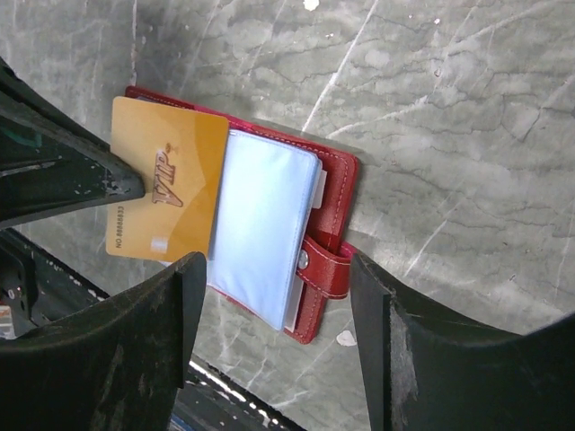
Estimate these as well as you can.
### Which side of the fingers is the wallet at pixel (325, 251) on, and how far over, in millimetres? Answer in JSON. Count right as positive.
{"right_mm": 21}

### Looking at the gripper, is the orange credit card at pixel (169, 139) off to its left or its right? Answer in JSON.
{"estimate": "left"}

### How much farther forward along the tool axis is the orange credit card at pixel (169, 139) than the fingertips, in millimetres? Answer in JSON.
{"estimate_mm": 69}

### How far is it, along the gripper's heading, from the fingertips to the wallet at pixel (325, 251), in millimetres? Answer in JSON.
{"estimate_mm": 20}

